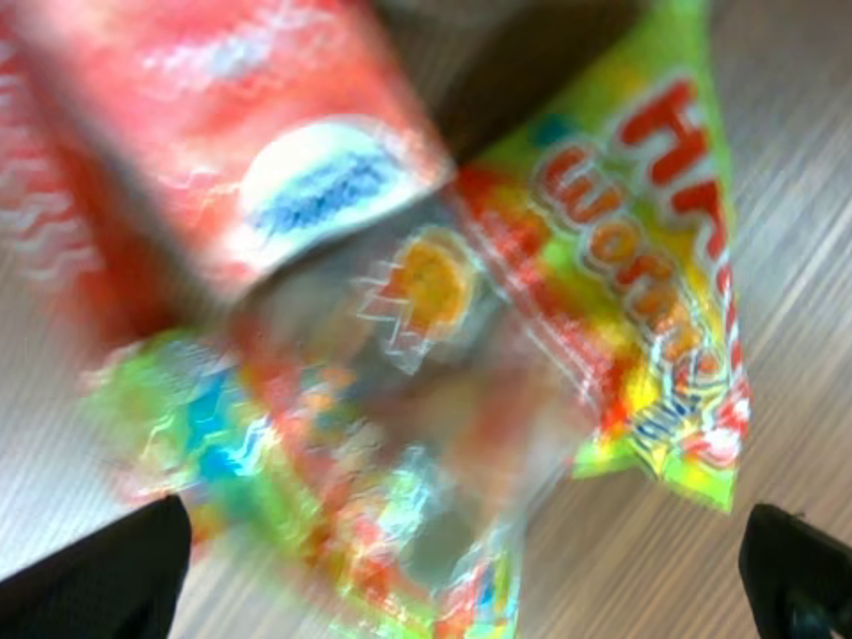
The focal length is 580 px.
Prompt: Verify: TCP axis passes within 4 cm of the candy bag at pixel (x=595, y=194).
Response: no

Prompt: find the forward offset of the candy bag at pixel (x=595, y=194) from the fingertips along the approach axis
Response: 5.9 cm along the approach axis.

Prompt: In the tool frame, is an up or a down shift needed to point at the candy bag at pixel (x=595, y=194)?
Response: Move up.

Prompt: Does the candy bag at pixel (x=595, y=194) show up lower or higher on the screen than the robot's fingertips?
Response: In the 2D image, the candy bag at pixel (x=595, y=194) appears higher than the robot's fingertips.

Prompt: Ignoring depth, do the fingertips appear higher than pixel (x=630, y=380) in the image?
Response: No.

